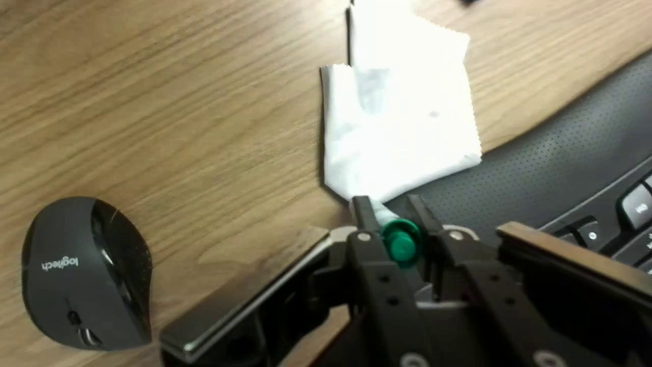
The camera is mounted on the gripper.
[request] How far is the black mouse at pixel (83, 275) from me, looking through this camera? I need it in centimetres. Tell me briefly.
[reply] The camera is 21.3 centimetres from the black mouse at pixel (83, 275).
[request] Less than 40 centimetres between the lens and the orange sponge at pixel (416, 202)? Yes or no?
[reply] I can't answer that: there isn't an orange sponge in the photo.
